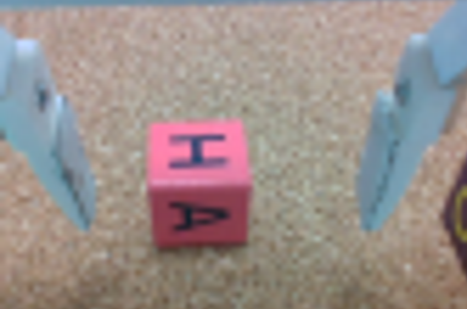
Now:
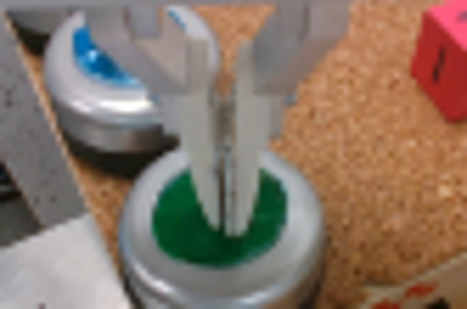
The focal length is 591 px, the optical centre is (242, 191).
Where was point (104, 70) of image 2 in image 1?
out of view
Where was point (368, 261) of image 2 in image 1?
out of view
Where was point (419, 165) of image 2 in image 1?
[89, 281]
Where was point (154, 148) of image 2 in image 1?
out of view
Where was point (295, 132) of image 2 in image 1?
out of view
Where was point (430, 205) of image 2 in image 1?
out of view
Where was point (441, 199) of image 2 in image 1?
out of view
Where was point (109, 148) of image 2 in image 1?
out of view
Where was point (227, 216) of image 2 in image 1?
out of view
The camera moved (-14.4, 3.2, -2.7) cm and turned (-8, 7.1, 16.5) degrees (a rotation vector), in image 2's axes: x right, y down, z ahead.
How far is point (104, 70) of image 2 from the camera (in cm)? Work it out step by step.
Same point in image 1: out of view, so can't triangulate
Estimated depth ≈ 21.2 cm
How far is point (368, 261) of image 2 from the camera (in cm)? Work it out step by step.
Same point in image 1: out of view, so can't triangulate
Estimated depth ≈ 21.4 cm
